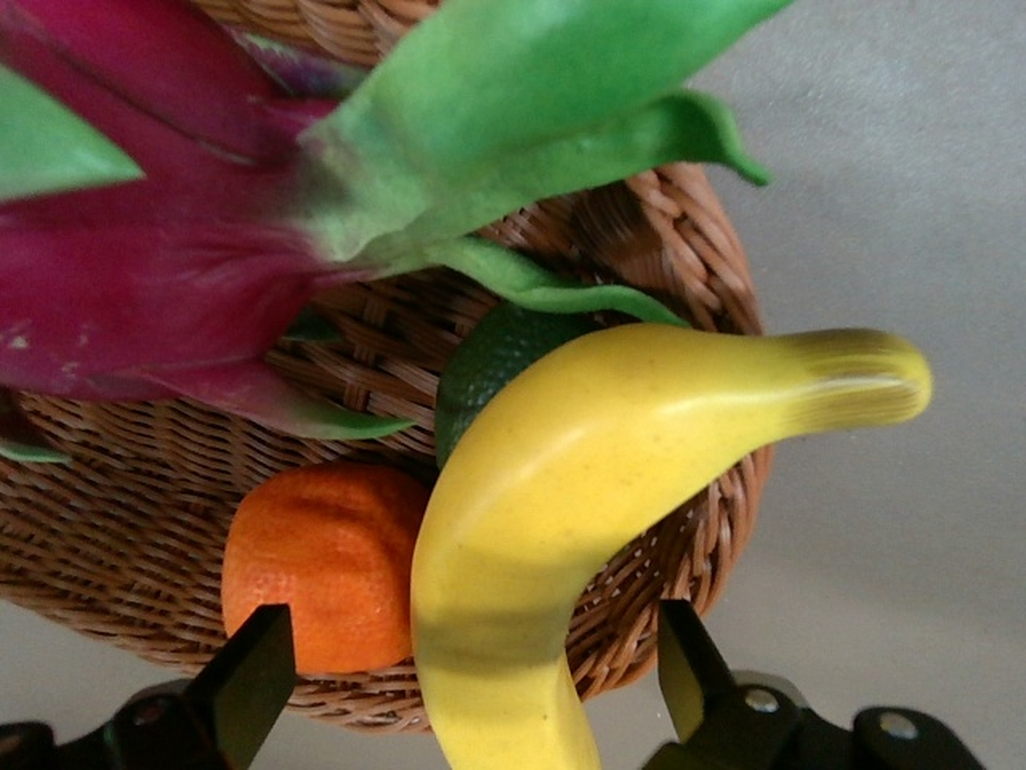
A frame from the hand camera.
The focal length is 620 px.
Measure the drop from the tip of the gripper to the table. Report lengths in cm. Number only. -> 8.9
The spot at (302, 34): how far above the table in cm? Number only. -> 4.5
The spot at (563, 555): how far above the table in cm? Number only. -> 11.6
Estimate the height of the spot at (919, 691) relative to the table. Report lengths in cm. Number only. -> 0.0
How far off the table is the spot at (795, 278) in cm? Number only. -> 0.0
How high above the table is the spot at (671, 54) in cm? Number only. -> 12.6
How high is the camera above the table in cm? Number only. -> 21.1
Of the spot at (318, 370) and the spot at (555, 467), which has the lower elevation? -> spot at (318, 370)
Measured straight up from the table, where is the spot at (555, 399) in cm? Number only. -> 11.1
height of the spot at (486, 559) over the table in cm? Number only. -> 11.7
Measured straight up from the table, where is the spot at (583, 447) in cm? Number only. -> 11.6
